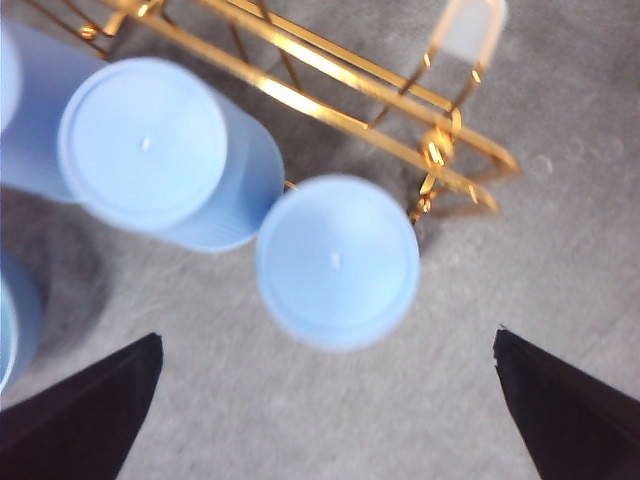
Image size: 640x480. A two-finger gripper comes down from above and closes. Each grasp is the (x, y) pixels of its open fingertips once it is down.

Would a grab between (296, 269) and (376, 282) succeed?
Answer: No

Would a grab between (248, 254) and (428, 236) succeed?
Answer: Yes

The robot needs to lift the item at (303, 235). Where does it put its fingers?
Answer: [[248, 219], [432, 289]]

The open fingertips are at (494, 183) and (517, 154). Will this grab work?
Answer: Yes

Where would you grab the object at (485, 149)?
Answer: [[472, 170], [501, 138]]

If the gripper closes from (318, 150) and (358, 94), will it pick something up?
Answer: No

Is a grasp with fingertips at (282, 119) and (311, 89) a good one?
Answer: Yes

